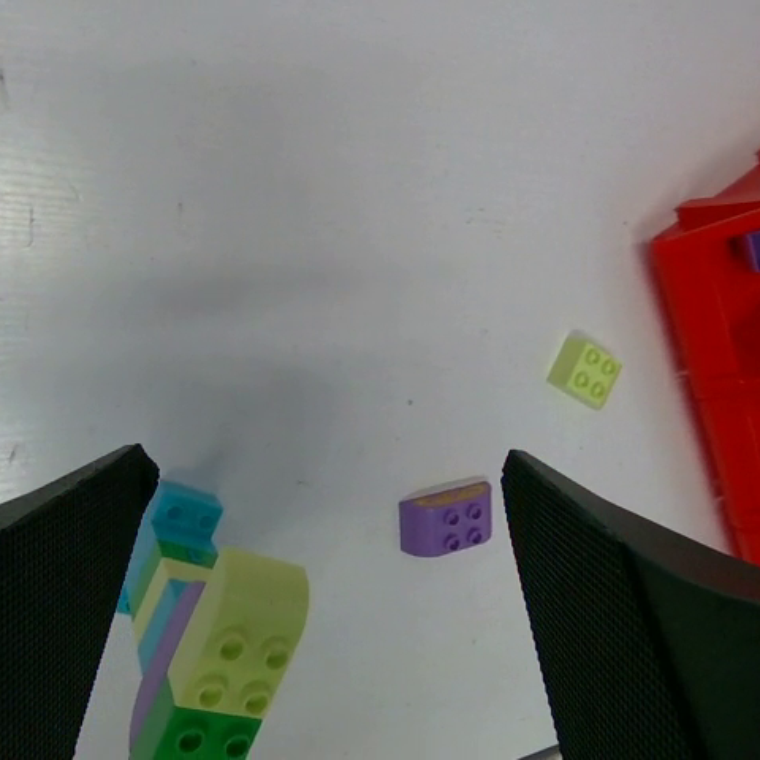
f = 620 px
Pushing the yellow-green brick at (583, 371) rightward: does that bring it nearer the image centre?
no

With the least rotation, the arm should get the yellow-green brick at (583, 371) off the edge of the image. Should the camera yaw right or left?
left

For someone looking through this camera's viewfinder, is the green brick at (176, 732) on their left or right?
left

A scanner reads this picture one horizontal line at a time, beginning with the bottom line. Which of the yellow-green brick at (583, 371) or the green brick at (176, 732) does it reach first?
the green brick

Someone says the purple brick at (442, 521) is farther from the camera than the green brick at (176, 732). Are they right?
yes

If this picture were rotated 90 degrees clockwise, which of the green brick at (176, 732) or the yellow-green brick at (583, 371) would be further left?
the green brick

